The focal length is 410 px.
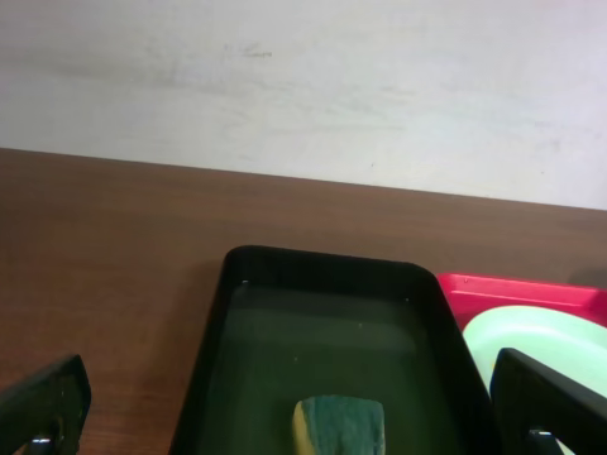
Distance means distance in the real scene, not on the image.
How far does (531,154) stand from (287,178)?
0.368 meters

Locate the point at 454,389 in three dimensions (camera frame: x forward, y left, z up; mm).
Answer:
(299, -110, -118)

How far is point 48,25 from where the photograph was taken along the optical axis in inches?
20.11

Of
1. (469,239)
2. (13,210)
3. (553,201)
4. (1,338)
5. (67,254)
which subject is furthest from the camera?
(553,201)

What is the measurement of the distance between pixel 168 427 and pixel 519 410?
0.758 ft

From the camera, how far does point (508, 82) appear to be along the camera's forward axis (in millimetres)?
568

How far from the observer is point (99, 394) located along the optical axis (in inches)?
10.53

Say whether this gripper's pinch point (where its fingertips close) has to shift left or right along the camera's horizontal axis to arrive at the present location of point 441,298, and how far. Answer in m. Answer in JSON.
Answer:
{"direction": "right", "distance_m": 0.120}

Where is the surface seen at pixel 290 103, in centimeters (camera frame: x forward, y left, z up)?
(57.1, 1.9, 17.3)

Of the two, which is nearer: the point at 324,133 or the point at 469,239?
the point at 469,239

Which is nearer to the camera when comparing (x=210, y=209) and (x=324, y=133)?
(x=210, y=209)

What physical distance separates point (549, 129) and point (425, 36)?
9.29 inches

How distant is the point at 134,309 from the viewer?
1.117 ft

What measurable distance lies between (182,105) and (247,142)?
0.102 meters

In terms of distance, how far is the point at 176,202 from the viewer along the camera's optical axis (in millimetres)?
509

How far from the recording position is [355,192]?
23.84 inches

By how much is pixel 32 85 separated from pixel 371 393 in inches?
22.79

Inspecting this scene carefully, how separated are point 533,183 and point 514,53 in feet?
0.670

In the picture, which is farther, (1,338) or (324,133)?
(324,133)

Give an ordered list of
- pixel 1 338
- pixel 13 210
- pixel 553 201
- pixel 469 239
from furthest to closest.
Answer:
pixel 553 201
pixel 469 239
pixel 13 210
pixel 1 338

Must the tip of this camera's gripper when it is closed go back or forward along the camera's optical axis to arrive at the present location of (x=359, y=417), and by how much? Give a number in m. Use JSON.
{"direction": "forward", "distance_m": 0.152}

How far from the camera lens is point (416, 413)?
0.939 feet

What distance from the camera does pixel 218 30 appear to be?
1.713 feet

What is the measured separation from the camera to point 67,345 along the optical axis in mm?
298

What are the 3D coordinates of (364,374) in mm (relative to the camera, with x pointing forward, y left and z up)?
(310, -46, -111)

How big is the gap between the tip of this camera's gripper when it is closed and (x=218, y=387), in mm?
211

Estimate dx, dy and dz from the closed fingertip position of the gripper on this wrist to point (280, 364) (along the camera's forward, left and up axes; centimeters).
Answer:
(21.4, 1.4, -7.0)
